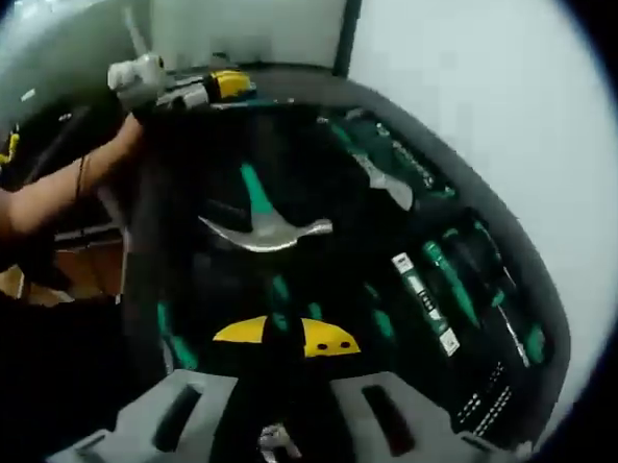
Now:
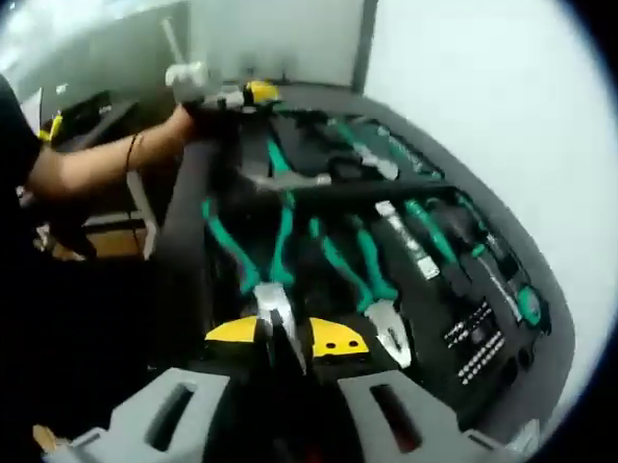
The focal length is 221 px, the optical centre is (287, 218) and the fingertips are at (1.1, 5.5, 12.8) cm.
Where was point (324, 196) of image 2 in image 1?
[329, 259]
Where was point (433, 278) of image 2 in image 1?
[454, 354]
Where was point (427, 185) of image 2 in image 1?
[443, 212]
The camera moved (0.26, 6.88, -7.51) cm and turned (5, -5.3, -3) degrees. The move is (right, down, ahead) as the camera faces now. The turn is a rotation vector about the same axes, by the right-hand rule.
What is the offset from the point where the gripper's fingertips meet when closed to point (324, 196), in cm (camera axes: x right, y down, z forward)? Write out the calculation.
In image 1: (329, 259)
Lens distortion: small
Corrected for the turn = (329, 259) rotated by (-5, 5.3, 3) degrees = (349, 283)
Parallax in y = 283 - 196 = 87 px
Pixels from centre = 283 - 218 = 65 px
Depth = (focal length * move down - pixels from centre * move ahead) / parallax = (221 * 6.88 - 65 * (-7.51)) / 87 = (1520.48 - (-488.15)) / 87 = 2008.63 / 87 = 23.1 cm
Right of the camera = (x - centre x) * depth / focal length = (324 - 287) * 23.1 / 221 = 3.9 cm
Down from the camera = (y - centre y) * depth / focal length = (196 - 218) * 23.1 / 221 = -2.3 cm
From the fingertips = (right, down, depth) - fingertips = (3.9, -2.3, 23.1) - (1.1, 5.5, 12.8) = (2.8, -7.8, 10.3) cm
Between the fingers? no
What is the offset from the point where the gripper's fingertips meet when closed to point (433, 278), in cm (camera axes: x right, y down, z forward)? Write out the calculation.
In image 1: (454, 354)
Lens distortion: too large to triangulate
Depth by eye ~ 16.5 cm
Right of the camera ~ 13.4 cm
Down from the camera ~ 5.6 cm
From the fingertips = (right, down, depth) - fingertips = (13.4, 5.6, 16.5) - (1.1, 5.5, 12.8) = (12.3, 0.1, 3.7) cm
Between the fingers? no
